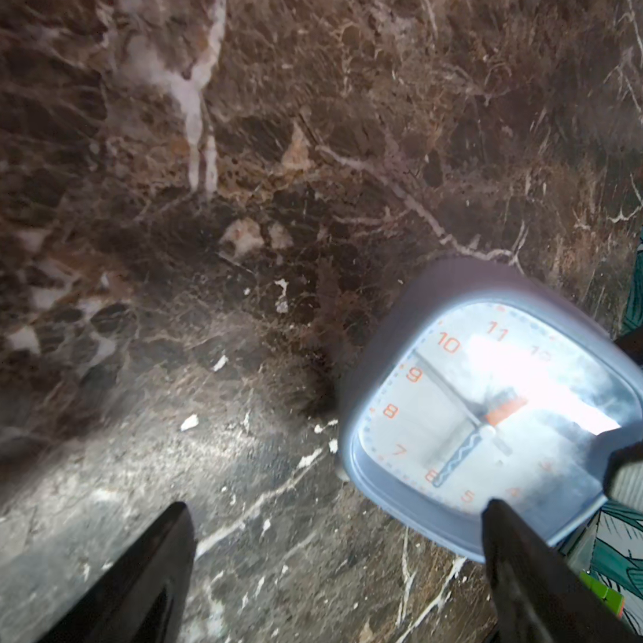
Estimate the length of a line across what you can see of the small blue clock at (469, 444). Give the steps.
Physical size ≈ 8.9 cm
Edges: (411, 527), (569, 303)
Size in the image = √((569 − 411)² + (527 − 303)²) = 274 px
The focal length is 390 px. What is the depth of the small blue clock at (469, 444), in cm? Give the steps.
Distance from the camera = focal length × physical size ÷ size in the image = 390 × 8.9 ÷ 274 = 12.7 cm
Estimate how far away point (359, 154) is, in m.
0.16
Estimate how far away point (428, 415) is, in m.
0.13
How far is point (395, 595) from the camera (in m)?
0.24
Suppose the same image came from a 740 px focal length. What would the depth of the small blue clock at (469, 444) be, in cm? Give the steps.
Distance from the camera = focal length × physical size ÷ size in the image = 740 × 8.9 ÷ 274 = 24.0 cm
